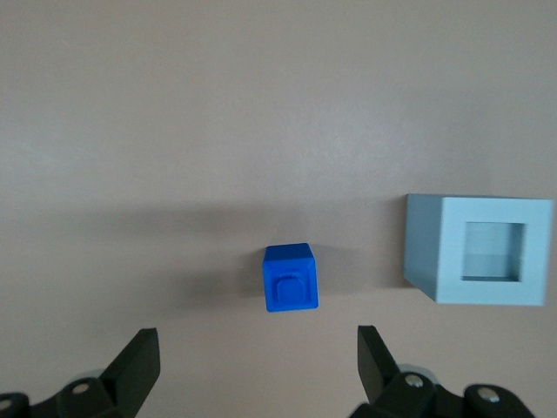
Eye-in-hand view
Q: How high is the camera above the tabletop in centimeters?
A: 35.3 centimeters.
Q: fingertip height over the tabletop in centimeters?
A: 20.4 centimeters.
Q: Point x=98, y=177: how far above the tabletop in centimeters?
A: 0.0 centimeters.
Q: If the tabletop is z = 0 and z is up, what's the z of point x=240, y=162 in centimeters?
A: 0.0 centimeters.
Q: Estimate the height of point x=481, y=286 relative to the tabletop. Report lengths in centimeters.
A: 8.0 centimeters.
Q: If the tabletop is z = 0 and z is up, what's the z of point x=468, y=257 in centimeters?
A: 6.7 centimeters.
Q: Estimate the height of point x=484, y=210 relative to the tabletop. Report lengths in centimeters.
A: 7.9 centimeters.
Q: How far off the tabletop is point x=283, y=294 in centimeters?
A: 8.1 centimeters.
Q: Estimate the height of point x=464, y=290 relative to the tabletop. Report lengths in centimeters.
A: 8.1 centimeters.
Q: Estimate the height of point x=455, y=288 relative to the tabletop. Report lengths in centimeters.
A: 8.1 centimeters.
